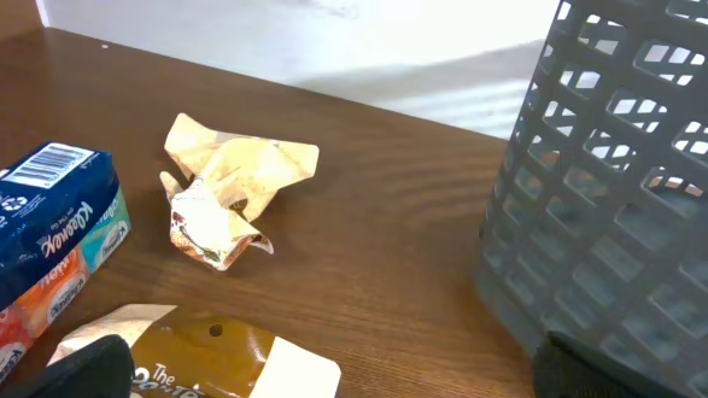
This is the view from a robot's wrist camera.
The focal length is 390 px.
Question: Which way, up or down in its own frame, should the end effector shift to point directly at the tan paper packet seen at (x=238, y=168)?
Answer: down

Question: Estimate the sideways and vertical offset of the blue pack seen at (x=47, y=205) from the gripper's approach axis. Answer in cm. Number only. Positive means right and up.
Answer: (-17.2, -2.1)

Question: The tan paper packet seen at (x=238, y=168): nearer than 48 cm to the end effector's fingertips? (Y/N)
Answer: Y

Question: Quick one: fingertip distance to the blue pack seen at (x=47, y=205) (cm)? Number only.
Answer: 21.9

